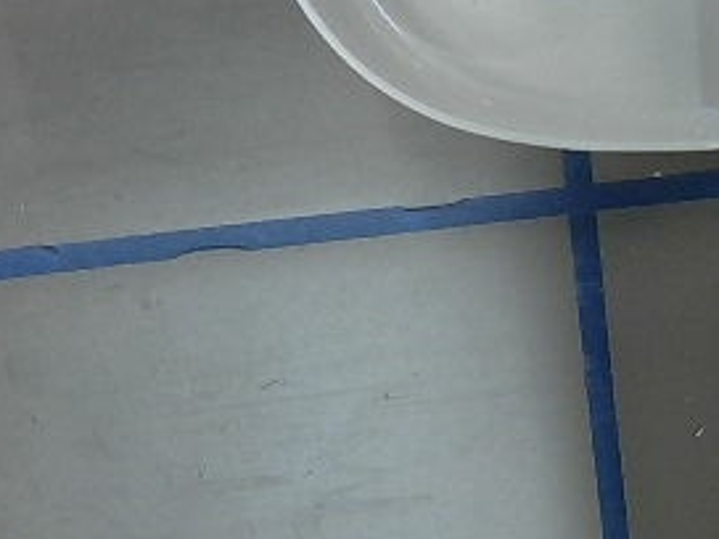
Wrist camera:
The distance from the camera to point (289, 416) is 46.4 centimeters.
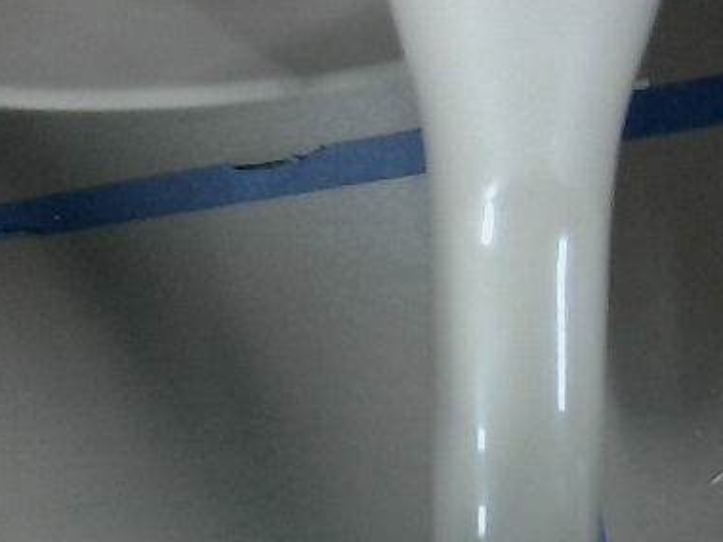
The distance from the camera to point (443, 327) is 11.5 centimeters.
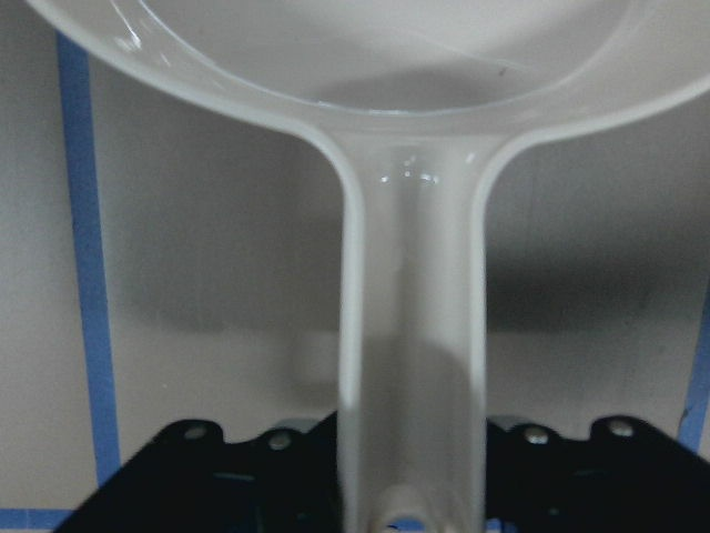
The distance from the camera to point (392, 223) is 13.9 centimeters.
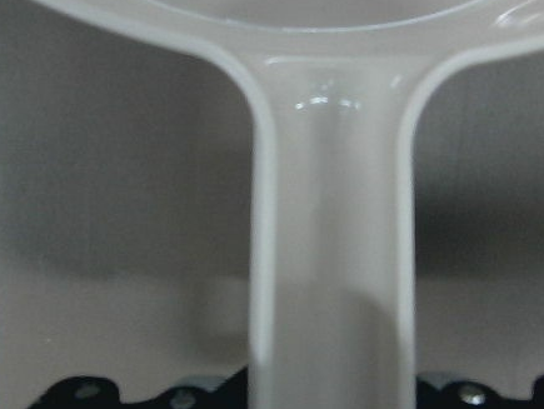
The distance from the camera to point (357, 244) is 12.7 centimeters.
